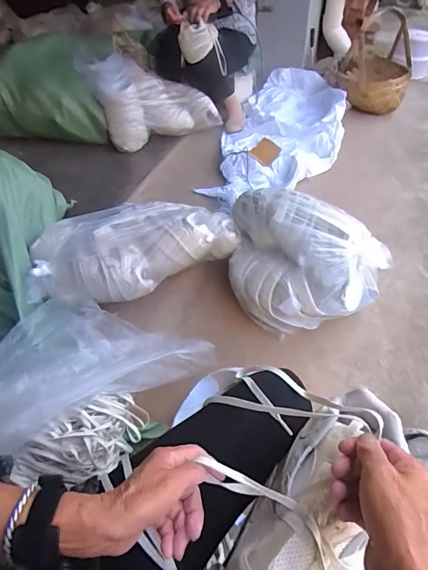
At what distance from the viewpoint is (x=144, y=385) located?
81.4 centimetres

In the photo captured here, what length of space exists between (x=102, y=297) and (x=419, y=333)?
0.801 m

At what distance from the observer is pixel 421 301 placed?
103.2cm

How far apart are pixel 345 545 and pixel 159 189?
1346 millimetres

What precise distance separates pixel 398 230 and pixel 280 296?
0.605m

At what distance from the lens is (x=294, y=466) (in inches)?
14.23

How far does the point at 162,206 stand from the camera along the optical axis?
1.118 metres

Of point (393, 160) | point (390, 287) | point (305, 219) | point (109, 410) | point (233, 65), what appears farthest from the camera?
point (233, 65)

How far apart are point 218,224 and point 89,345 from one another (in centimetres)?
44.5

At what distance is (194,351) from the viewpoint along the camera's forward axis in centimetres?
84.3

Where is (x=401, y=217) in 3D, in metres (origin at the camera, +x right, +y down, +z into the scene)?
(0.646, -0.231, 1.300)

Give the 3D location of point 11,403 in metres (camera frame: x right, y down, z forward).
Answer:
(-0.384, 0.225, 0.719)

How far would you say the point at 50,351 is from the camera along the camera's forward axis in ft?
2.633

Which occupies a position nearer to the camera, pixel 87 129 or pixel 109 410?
pixel 109 410

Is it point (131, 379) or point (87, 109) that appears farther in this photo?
point (87, 109)

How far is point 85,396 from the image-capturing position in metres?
0.734

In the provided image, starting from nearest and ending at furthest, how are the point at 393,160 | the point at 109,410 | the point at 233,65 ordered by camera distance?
the point at 109,410 < the point at 393,160 < the point at 233,65

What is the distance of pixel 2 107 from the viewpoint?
187.8 centimetres

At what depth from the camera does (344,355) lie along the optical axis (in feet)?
3.178

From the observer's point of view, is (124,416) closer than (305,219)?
Yes

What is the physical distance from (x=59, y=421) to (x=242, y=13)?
5.911ft

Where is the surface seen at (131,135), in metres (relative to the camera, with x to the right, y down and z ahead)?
(-0.376, -0.683, 1.718)

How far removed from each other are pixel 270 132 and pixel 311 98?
0.519 m
